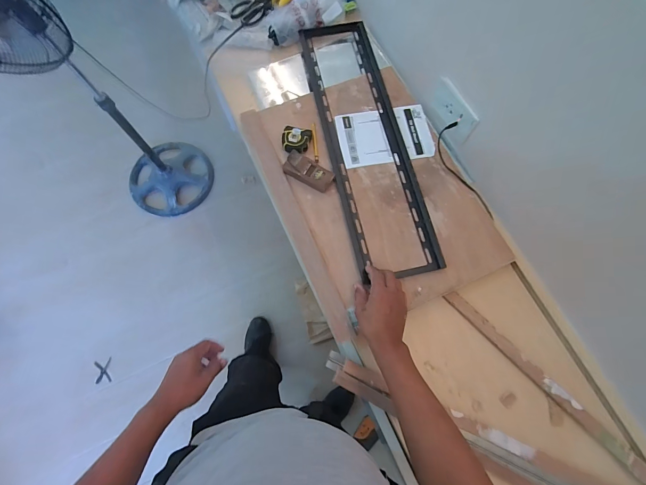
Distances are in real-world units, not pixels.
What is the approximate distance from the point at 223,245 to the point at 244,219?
0.558ft

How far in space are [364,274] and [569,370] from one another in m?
0.427

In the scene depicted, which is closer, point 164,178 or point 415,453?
point 415,453

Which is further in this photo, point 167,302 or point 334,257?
point 167,302

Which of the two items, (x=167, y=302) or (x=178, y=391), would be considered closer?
(x=178, y=391)

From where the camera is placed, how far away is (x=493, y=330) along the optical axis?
602 millimetres

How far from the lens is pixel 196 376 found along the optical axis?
50.8 centimetres

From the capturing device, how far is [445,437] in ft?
1.272

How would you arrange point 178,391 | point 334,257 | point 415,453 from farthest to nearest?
point 334,257 > point 178,391 > point 415,453

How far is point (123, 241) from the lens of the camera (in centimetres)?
149.1

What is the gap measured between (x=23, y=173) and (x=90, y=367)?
40.24 inches

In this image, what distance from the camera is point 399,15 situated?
0.730 m

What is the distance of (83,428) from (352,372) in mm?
1315

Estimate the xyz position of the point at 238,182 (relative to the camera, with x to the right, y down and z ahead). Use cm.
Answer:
(-42.1, -30.0, 156.0)

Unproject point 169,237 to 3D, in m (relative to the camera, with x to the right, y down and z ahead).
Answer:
(-0.755, -0.025, 1.529)

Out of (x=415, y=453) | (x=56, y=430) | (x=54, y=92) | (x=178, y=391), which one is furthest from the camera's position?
(x=54, y=92)

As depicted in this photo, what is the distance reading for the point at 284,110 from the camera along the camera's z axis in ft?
2.352

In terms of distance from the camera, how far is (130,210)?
152.2cm

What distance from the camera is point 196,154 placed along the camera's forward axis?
1.553m

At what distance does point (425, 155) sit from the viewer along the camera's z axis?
0.683 meters

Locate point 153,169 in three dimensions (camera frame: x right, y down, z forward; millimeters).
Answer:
(-834, -360, 1531)

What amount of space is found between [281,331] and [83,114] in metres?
1.503

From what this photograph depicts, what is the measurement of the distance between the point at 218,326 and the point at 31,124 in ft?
4.651
